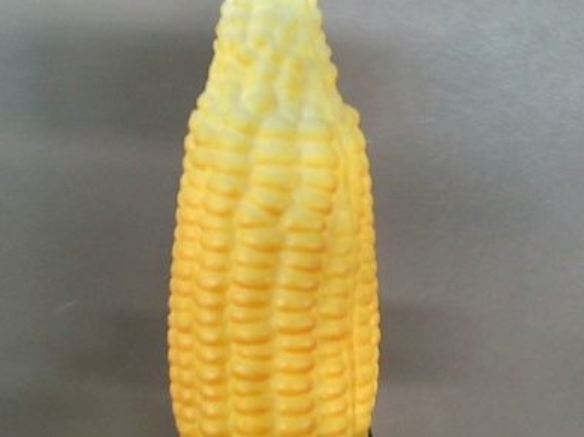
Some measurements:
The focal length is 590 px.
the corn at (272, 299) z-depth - 0.108 m
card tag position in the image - not in view
